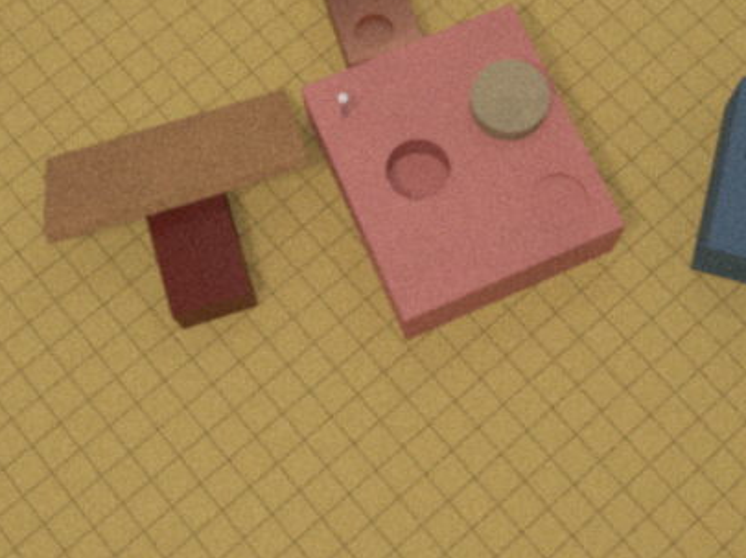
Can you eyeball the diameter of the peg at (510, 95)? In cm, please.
5.1

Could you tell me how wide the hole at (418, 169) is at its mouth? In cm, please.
4.3

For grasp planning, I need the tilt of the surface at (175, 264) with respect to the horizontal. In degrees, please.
0

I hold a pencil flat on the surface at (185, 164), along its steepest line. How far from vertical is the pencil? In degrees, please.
51

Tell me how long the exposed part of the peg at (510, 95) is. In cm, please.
1.7

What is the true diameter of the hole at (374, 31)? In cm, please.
2.8

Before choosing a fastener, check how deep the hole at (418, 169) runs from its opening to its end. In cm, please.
2.8

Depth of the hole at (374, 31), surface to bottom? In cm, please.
1.0

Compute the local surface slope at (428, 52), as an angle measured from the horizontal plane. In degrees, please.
0

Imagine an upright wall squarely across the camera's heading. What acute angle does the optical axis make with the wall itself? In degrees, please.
14

